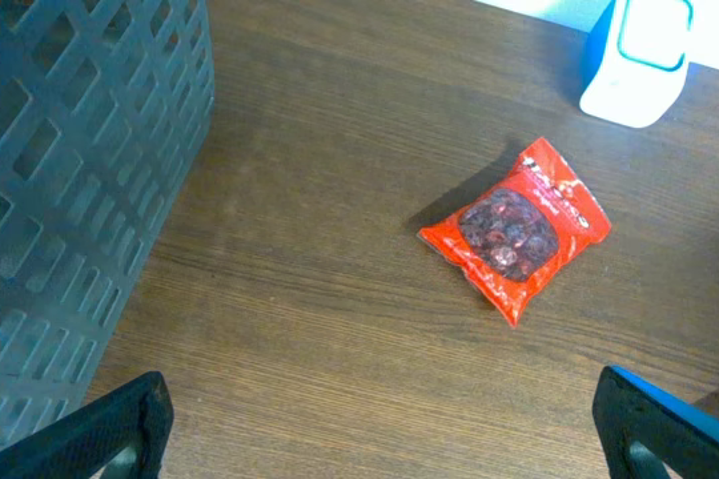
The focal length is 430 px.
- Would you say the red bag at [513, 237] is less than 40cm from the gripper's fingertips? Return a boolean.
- true
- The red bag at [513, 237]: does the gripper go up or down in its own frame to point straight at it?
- down
